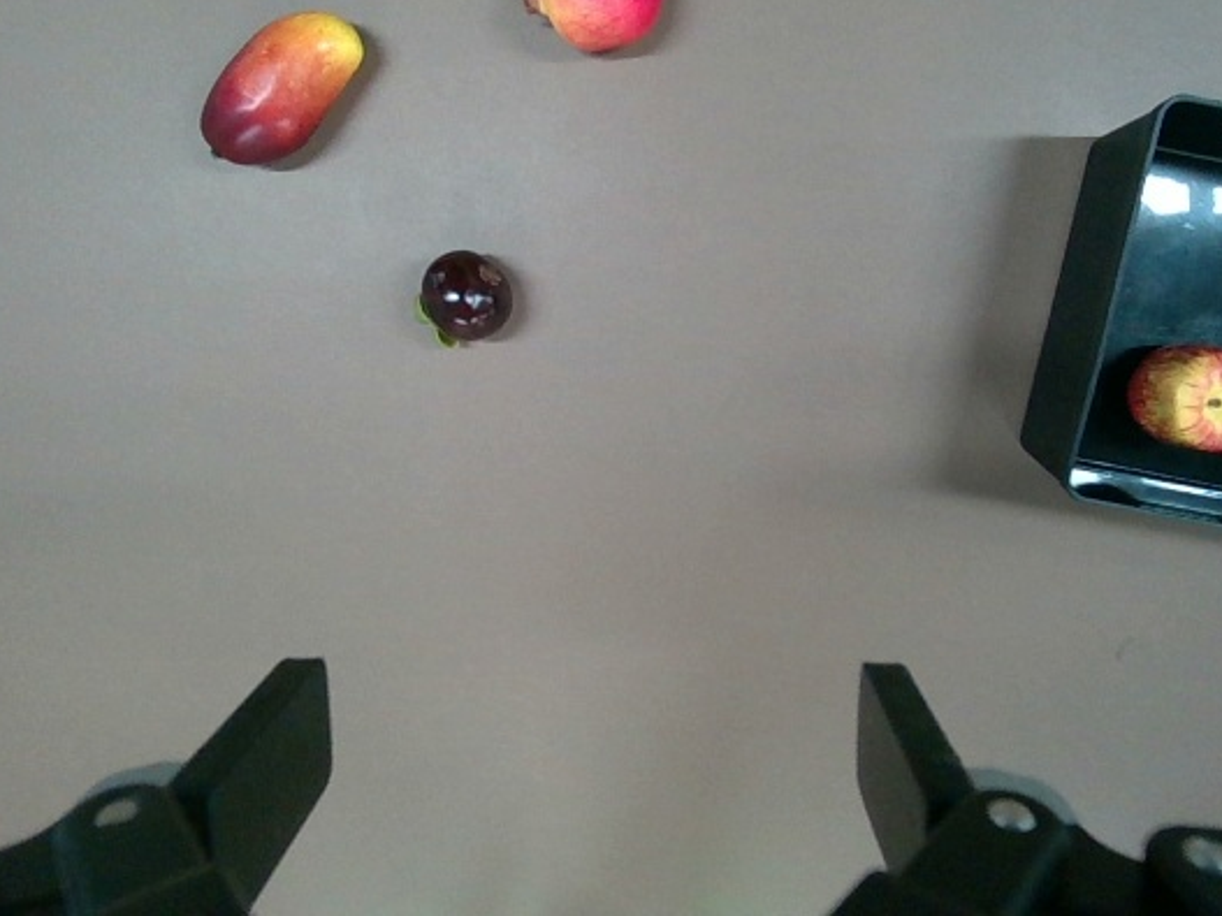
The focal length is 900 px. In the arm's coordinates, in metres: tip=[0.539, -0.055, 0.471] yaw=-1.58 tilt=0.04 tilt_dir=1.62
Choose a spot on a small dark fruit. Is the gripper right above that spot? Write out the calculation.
Small dark fruit: at (464, 302)
Spot straight below the gripper: (660, 396)
Error right in the image ≈ -0.124 m
Error up in the image ≈ 0.070 m
Image right, in the arm's axes = (cos(yaw), sin(yaw)) = (cos(-1.58), sin(-1.58)) = (-0.009, -1.000)
Image up, in the arm's axes = (-sin(yaw), cos(yaw)) = (1.000, -0.009)
Move = error right · image right + error up · image up = -0.124 · (-0.009, -1.000) + 0.070 · (1.000, -0.009) = (0.071, 0.123) m
Target = tip + move = (0.539, -0.055) + (0.071, 0.123) = (0.610, 0.068) m
Length of the move = √(0.071² + 0.123²) = 0.142 m
Lined up (within 0.02 m)? 0.142 ≥ 0.02, so no
